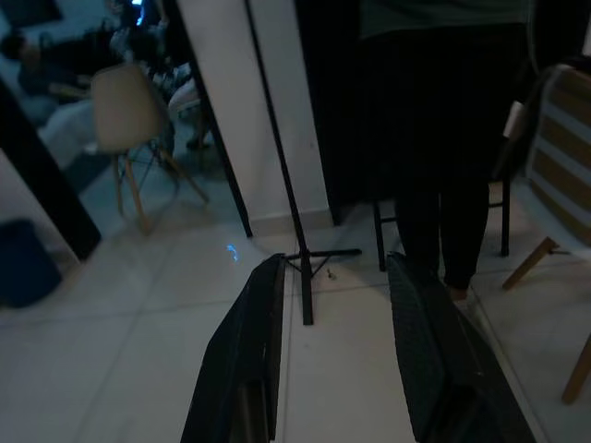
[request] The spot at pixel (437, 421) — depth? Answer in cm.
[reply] Roughly 7.2 cm from the viewpoint.
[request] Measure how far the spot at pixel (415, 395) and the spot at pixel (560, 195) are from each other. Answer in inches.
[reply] Somewhere around 32.7 in.
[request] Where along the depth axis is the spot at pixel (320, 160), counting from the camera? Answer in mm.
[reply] 1333 mm from the camera.
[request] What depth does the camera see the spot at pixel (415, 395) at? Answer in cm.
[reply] The camera is 8.2 cm from the spot at pixel (415, 395).
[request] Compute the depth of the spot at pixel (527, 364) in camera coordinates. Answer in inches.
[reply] Maybe 37.0 in.
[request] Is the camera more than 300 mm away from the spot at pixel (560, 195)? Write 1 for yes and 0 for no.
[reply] 1
